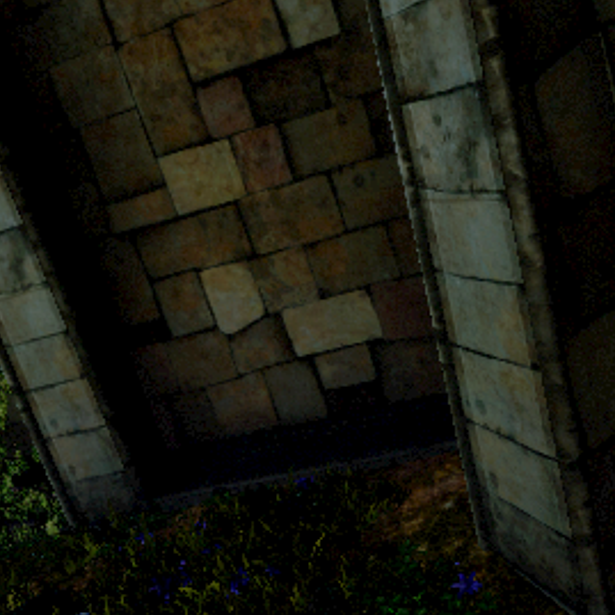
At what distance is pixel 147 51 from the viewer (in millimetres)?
5375

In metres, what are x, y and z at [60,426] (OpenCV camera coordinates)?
(-1.75, 0.84, 6.05)

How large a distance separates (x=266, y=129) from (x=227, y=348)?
5.64 ft

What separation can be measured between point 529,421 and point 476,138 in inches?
49.8

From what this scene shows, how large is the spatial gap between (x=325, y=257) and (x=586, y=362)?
261 centimetres

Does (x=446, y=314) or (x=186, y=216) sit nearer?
(x=446, y=314)

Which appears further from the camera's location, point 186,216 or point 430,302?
point 186,216

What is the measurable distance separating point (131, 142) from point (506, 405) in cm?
361

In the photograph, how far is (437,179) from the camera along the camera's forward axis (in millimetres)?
3235

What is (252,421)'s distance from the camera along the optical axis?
236 inches

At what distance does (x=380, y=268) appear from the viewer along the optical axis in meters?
5.20

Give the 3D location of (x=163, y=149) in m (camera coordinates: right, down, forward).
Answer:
(-0.99, -1.18, 5.56)

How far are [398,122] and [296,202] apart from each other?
78.4 inches

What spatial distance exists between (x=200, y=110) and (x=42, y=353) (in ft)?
6.95

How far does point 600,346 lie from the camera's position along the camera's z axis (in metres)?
3.04

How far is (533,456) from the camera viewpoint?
3212 mm

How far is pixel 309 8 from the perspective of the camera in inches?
190

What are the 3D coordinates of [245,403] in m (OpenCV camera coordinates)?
(-0.41, 0.70, 5.96)

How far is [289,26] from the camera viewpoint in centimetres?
492

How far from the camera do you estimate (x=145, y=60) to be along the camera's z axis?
5.40 metres
